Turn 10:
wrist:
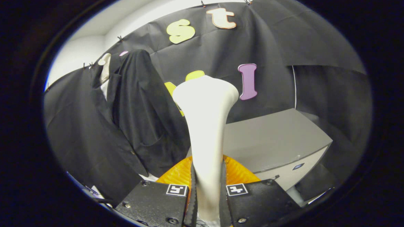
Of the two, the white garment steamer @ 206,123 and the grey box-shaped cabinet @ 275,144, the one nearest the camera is the white garment steamer.
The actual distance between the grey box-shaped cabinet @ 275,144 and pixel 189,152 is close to 12.8 inches.
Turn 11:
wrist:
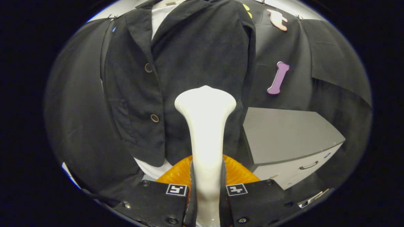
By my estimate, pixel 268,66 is 23.6 inches from the camera.
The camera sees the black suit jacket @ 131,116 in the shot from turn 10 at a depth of 13.2 inches.
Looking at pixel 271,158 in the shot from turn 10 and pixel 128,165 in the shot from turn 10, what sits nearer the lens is pixel 271,158 in the shot from turn 10.
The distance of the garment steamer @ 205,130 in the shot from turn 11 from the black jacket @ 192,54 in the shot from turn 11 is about 6.8 inches.
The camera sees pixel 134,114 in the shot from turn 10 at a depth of 13.1 inches.
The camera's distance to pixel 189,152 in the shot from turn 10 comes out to 16.8 inches.
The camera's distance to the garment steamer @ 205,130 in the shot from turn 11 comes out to 4.7 inches.
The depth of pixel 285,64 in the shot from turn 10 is 20.2 inches.
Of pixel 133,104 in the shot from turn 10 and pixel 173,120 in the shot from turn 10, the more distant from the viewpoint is pixel 173,120 in the shot from turn 10.
